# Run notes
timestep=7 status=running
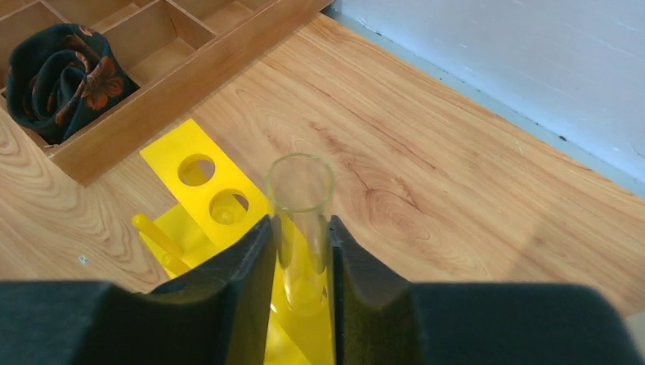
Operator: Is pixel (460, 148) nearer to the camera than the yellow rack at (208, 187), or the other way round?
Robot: The yellow rack at (208, 187)
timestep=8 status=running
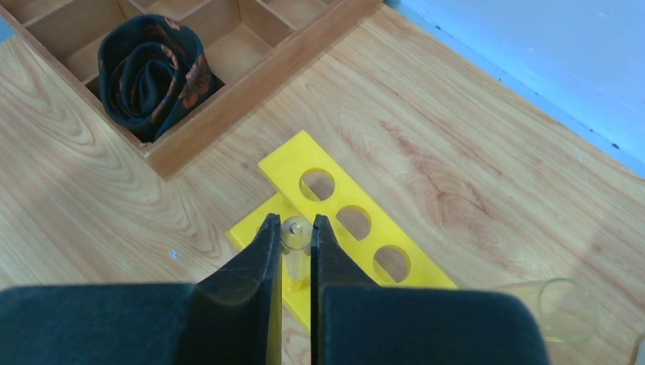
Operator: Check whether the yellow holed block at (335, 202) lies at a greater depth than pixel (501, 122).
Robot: No
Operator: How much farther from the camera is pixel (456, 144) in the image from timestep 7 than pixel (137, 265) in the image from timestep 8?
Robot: 58 mm
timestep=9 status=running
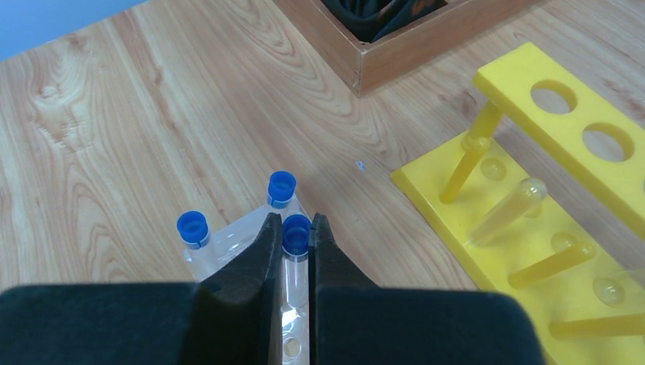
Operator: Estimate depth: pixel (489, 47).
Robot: About 314 mm
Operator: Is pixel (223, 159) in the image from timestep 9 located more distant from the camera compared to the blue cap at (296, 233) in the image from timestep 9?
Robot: Yes
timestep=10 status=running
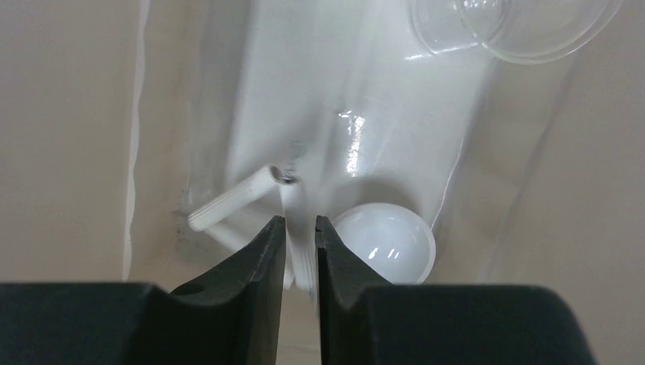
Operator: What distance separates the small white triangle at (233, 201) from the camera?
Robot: About 194 mm
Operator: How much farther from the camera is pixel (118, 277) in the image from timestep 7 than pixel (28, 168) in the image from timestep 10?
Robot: 155 mm
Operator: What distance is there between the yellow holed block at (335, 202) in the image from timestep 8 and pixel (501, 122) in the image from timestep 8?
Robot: About 235 mm
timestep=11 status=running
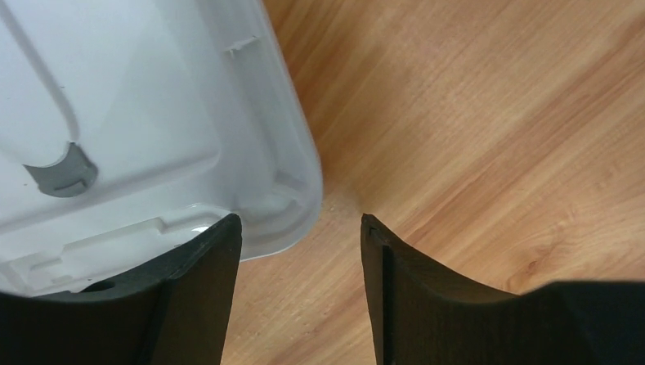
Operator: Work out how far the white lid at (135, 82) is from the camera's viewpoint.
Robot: About 133 mm
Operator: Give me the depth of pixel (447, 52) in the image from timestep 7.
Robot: About 385 mm
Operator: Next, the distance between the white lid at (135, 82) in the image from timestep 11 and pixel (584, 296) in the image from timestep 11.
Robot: About 147 mm
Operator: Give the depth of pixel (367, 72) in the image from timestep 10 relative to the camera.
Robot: About 187 mm
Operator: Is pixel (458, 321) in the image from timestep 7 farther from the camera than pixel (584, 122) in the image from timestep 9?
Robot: No
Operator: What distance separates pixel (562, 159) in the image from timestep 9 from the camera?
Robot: About 167 mm
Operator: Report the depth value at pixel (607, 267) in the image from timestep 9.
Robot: About 213 mm
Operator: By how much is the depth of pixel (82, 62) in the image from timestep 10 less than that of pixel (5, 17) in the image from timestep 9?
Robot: 211 mm
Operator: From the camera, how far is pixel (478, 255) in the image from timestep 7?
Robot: About 282 mm
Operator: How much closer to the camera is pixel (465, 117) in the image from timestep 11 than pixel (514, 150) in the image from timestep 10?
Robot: 26 mm
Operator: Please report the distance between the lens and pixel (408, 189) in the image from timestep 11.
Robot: About 150 mm
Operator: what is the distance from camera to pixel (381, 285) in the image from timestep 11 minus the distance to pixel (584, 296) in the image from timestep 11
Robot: About 70 mm
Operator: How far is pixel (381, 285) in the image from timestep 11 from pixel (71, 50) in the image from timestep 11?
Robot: About 139 mm
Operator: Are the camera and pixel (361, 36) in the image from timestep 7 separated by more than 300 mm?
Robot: Yes
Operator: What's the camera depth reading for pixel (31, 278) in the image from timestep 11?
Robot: About 177 mm
